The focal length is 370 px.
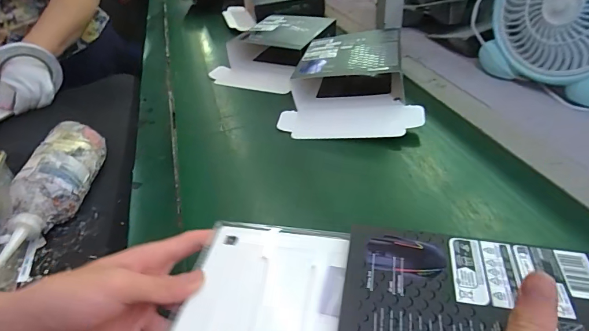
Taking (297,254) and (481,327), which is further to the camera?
(297,254)

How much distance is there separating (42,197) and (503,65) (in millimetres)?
672

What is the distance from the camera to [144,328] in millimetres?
270

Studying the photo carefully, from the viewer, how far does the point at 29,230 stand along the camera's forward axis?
39.0cm

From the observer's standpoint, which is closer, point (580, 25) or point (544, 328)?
point (544, 328)

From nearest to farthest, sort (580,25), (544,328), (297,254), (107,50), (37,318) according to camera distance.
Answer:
(544,328) → (37,318) → (297,254) → (580,25) → (107,50)

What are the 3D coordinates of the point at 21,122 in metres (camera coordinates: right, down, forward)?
(-0.460, -0.072, 0.628)

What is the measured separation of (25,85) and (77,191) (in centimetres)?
36.3

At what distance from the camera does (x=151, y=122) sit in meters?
0.589

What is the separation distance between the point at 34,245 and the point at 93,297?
23.9cm

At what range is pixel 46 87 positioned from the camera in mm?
684

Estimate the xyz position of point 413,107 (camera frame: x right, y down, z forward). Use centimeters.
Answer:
(16.5, -8.0, 51.5)

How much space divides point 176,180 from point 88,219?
112mm

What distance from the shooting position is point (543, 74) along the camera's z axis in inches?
21.70

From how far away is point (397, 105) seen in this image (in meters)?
0.529

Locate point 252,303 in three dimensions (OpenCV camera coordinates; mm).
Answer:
(-30, 100, 268)

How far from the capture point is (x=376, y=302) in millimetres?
248

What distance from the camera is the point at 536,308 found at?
0.193 metres

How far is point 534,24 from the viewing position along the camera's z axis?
53.5 cm

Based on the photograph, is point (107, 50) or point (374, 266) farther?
point (107, 50)

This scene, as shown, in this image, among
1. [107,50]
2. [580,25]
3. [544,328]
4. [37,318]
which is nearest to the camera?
[544,328]

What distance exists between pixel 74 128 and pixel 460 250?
48.4cm

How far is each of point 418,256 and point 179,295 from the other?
0.176m
